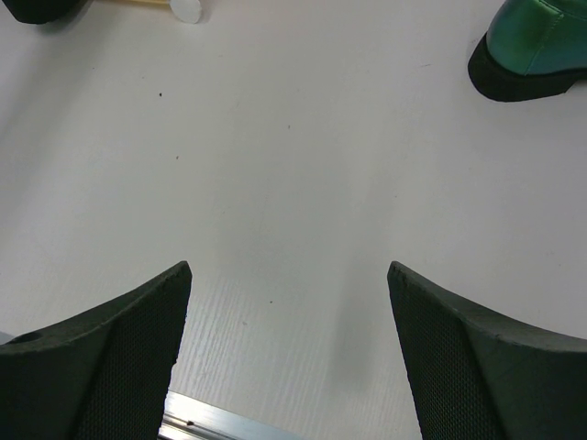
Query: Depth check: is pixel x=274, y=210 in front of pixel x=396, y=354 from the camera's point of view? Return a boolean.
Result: False
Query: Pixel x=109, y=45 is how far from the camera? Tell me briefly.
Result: Looks like 43.3 centimeters.
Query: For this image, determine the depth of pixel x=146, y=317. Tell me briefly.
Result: Looks like 10.4 centimeters.
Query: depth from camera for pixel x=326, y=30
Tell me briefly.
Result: Close to 40.9 centimeters.
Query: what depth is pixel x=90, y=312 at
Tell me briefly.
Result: 9.5 centimeters from the camera.
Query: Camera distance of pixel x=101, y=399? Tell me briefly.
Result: Maybe 8.0 centimeters.
